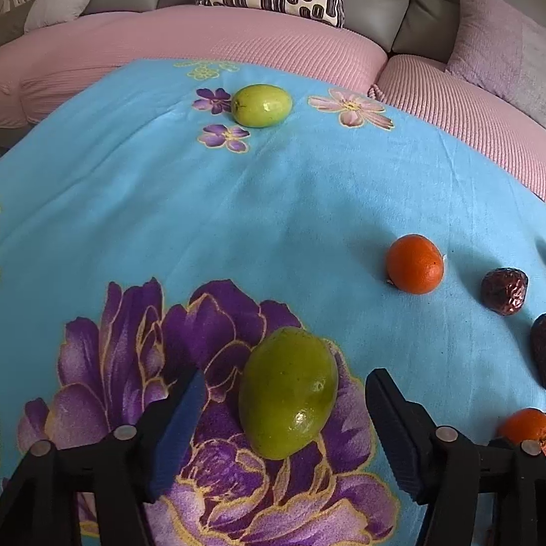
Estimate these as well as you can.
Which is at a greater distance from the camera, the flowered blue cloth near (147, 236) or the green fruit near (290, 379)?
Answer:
The flowered blue cloth.
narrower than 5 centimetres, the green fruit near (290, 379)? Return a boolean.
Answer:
True
